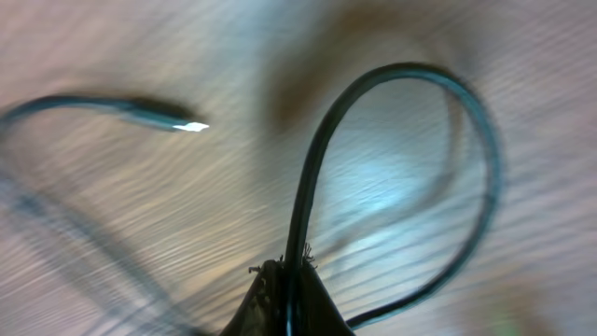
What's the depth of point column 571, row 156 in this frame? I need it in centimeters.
Approximately 11.2 cm
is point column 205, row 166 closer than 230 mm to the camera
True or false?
True
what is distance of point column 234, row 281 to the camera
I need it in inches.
Approximately 6.8 in
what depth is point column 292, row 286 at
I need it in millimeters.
Approximately 78 mm
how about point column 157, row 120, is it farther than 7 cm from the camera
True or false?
True
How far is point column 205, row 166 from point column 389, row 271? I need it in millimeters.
Approximately 104 mm
